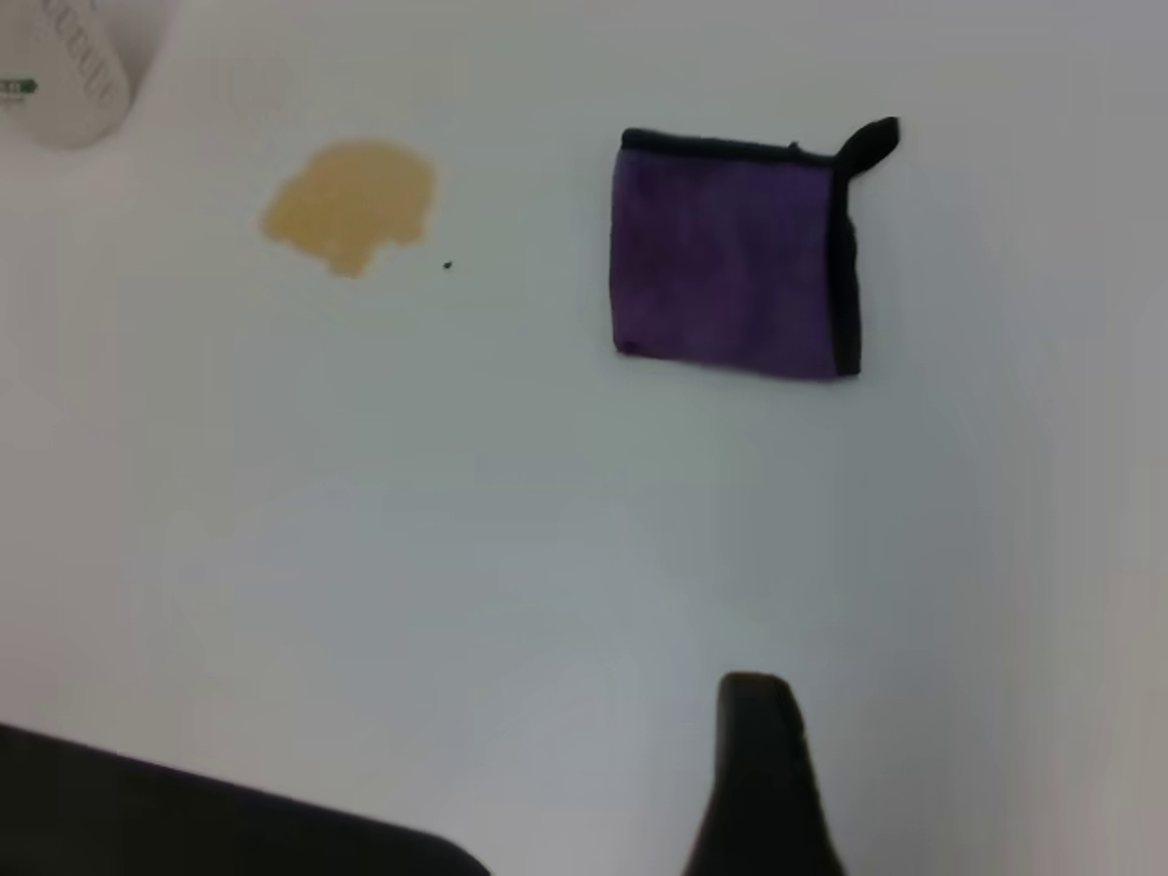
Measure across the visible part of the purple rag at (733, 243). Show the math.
True size ≈ 11.0 cm
Edge pixels: (611, 238), (854, 249)
Size in pixels = √((854 - 611)² + (249 - 238)²) = 243 px
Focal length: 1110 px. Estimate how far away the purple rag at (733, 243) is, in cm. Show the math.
Depth = focal length × true size / size in pixels = 1110 × 11.0 / 243 = 50.2 cm
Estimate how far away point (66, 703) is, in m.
0.460
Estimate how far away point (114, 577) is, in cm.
47.7
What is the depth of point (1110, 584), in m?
0.453
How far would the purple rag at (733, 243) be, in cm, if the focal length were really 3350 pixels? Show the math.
Depth = focal length × true size / size in pixels = 3350 × 11.0 / 243 = 151.6 cm
